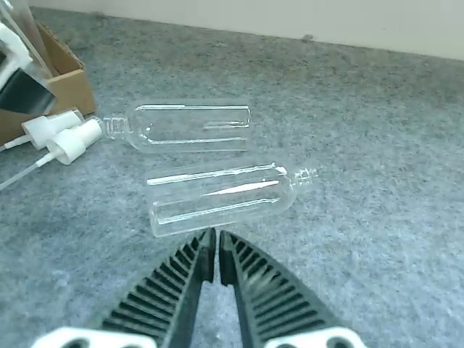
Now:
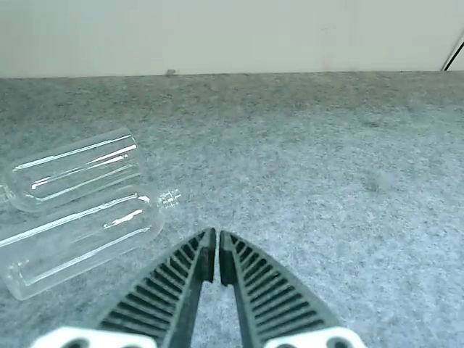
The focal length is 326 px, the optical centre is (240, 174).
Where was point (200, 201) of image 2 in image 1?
[329, 179]
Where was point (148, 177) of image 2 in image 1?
[278, 142]
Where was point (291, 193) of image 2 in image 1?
[430, 193]
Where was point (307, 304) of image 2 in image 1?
on the gripper
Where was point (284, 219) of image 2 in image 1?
[421, 220]
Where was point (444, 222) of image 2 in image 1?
out of view
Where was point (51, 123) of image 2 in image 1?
[191, 71]
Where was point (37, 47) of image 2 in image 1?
out of view
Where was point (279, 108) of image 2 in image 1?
[425, 96]
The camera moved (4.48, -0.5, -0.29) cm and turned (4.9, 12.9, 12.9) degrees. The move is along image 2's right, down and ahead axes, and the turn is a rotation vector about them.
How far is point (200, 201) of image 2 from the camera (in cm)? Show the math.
Same point in image 1: (329, 179)
Lens distortion: small
Corrected for the turn = (329, 179) rotated by (-4.9, -12.9, -12.9) degrees = (256, 195)
Shift in x = 256 − 200 = 56 px
Pixels from centre = 256 − 240 = 16 px
Depth = (focal length × move right − pixels from centre × move ahead) / shift = (326 × 4.48 − 16 × (-0.29)) / 56 = (1460.48 − (-4.64)) / 56 = 1465.12 / 56 = 26.2 cm
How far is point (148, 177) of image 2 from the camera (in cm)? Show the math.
Same point in image 1: (278, 142)
Lens distortion: small
Corrected for the turn = (278, 142) rotated by (-4.9, -12.9, -12.9) degrees = (200, 170)
Shift in x = 200 − 148 = 52 px
Pixels from centre = 200 − 240 = -40 px
Depth = (focal length × move right − pixels from centre × move ahead) / shift = (326 × 4.48 − (-40) × (-0.29)) / 52 = (1460.48 − 11.6) / 52 = 1448.88 / 52 = 27.9 cm
